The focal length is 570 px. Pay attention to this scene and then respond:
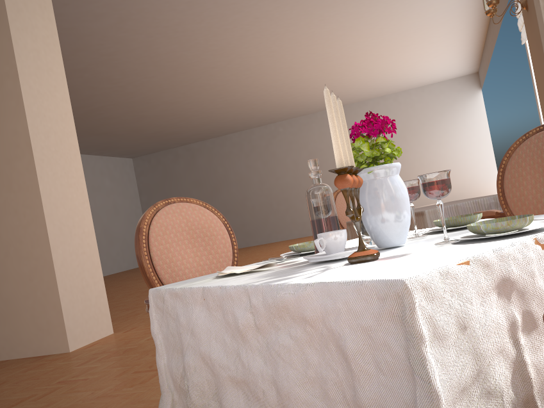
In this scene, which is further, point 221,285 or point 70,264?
point 70,264

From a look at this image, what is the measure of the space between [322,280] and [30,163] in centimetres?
448

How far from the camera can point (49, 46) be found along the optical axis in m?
5.29

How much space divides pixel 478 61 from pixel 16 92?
13.9 meters

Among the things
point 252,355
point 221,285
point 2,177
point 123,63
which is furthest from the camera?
point 123,63

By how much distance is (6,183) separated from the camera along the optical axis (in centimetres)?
488

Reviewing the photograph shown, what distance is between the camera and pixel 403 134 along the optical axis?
714 inches

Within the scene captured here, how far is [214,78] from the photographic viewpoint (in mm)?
12247

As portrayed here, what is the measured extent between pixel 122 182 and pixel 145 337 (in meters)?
16.1

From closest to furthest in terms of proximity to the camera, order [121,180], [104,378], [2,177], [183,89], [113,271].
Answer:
[104,378], [2,177], [183,89], [113,271], [121,180]

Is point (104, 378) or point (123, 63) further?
point (123, 63)

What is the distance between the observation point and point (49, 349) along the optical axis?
4.81 metres

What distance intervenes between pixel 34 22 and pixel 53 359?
3001mm

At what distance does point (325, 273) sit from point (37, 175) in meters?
4.36

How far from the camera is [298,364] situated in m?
0.94

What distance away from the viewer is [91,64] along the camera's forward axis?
977 centimetres

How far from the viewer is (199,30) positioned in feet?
30.2

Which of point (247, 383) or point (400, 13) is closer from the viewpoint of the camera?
point (247, 383)

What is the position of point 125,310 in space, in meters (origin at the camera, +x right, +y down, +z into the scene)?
(-1.84, 1.34, 7.06)

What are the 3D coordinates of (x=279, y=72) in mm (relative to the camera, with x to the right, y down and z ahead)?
(170, -2951, 12852)

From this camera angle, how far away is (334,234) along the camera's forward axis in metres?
1.17

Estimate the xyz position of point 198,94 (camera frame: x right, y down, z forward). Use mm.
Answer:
(-1721, -2576, 13380)

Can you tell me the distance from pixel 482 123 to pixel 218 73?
30.5ft
